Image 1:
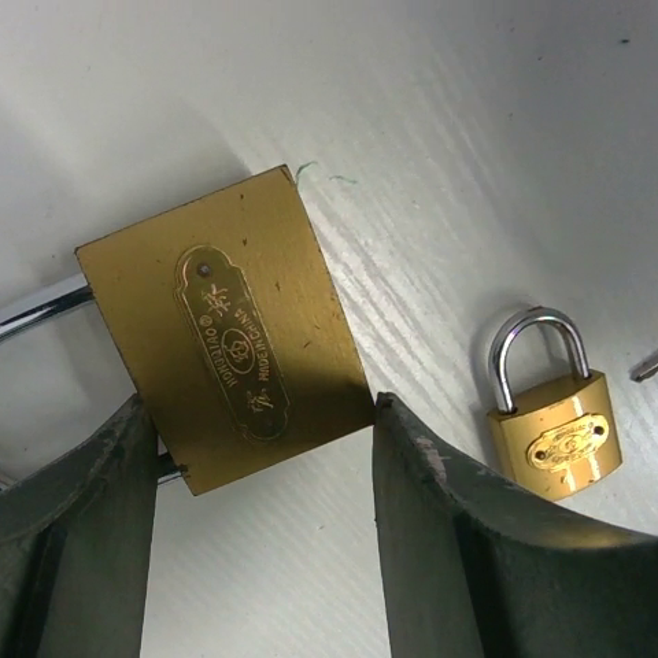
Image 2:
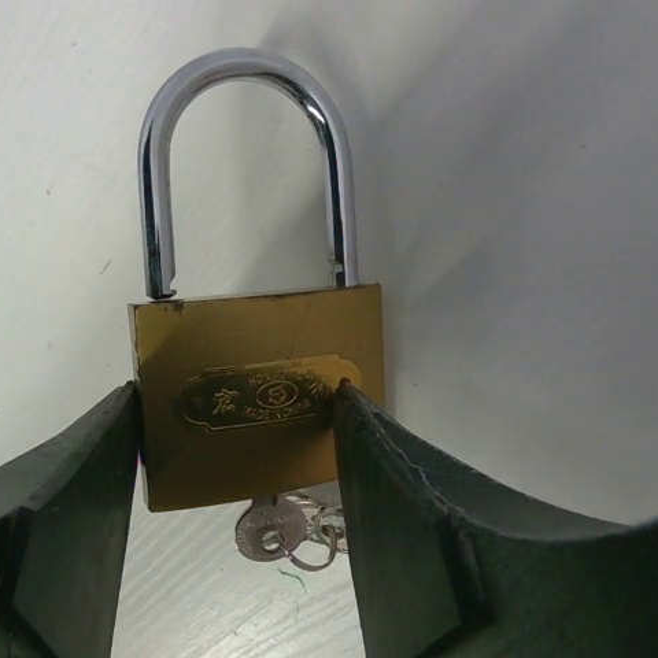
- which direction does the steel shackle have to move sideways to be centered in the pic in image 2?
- Right
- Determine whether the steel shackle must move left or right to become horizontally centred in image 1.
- Left
